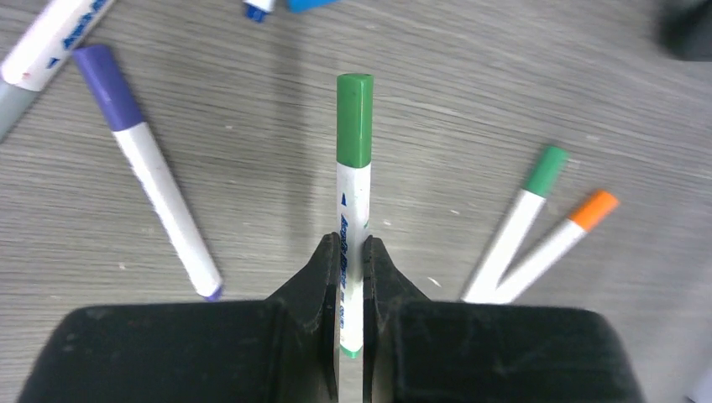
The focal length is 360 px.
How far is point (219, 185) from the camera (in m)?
0.172
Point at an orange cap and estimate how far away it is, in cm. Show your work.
Position in the image: (601, 203)
Edges: (578, 224), (611, 195)
Size in the image = √((611 - 578)² + (224 - 195)²) = 44 px
Real size ≈ 3.0 cm
Depth = focal length · real size / size in the image = 360 · 3.0 / 44 = 24.5 cm
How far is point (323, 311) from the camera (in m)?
0.076
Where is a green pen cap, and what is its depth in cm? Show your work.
Position in the image: (354, 84)
Edges: (355, 74), (355, 167)
Size in the image = 167 - 74 = 93 px
Real size ≈ 3.0 cm
Depth = focal length · real size / size in the image = 360 · 3.0 / 93 = 11.6 cm
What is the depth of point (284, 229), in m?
0.192
